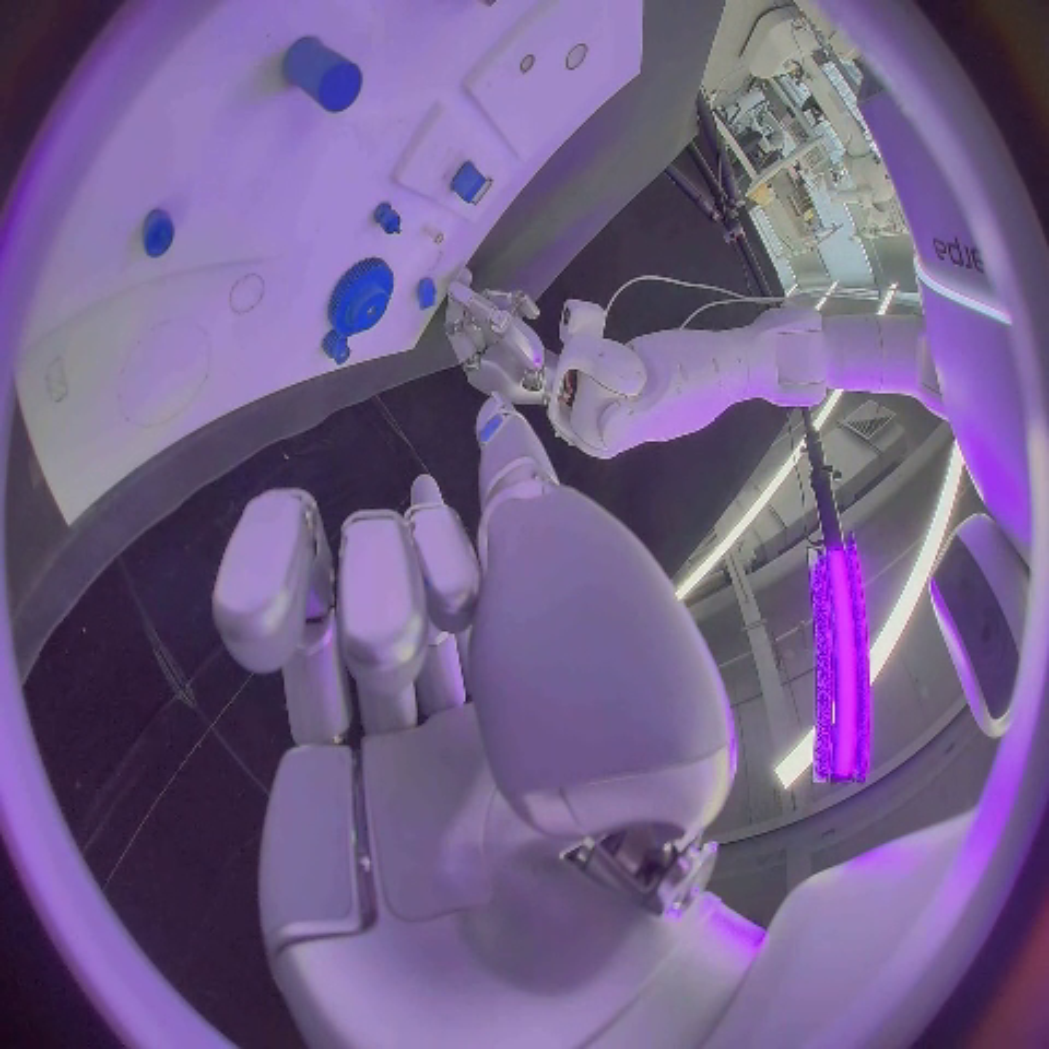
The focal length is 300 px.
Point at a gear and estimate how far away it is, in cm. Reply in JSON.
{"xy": [361, 291], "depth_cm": 18.6}
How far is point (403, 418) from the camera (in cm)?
93.9
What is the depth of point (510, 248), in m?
0.350
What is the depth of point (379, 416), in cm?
91.8
